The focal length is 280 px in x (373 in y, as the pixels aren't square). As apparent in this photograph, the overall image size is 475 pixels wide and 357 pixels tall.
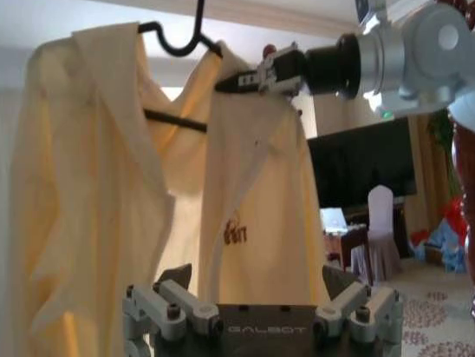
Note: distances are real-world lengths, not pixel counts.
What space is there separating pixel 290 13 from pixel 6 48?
2.946 m

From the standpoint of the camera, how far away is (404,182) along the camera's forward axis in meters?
4.288

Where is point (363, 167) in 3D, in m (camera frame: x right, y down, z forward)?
(2.014, -0.137, 4.440)

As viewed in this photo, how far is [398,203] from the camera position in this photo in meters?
4.340

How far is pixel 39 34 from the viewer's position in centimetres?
258.1

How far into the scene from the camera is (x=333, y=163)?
4.586m

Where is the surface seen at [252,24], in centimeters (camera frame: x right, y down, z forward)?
(16.0, -126.3, 308.7)

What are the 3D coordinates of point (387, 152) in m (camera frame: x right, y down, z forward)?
(2.344, -0.307, 4.347)

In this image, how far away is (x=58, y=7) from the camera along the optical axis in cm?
231.4

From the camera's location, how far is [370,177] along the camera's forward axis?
4411mm

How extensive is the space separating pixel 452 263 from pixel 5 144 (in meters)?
5.294

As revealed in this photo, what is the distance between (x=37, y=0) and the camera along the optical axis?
2.211 m

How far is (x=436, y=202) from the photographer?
4.590 meters

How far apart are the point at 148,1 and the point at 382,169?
3732 mm

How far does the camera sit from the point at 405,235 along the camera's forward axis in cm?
445.7
